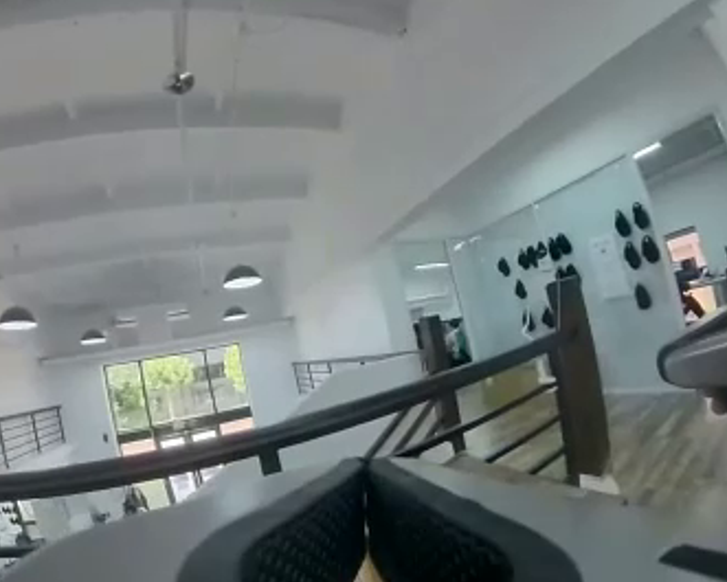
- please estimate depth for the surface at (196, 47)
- Maybe 86.9 inches.
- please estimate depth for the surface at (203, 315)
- Maybe 238.6 inches.
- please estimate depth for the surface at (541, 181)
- Maybe 120.5 inches.
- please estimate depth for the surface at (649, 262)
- Maybe 103.5 inches.
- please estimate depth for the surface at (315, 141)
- Maybe 156.8 inches.
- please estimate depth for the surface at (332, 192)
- Maybe 162.0 inches.
